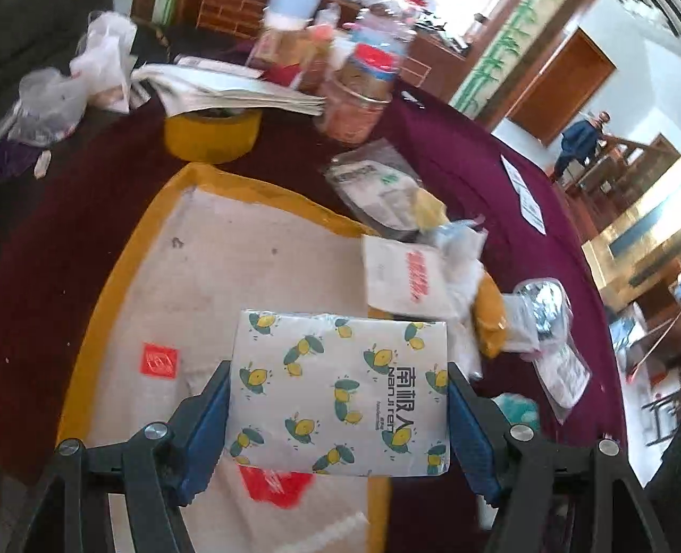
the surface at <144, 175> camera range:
269 mm
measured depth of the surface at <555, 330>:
310 mm
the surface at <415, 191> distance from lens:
408 mm
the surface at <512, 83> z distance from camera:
1106 mm
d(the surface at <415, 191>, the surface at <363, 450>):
366 mm
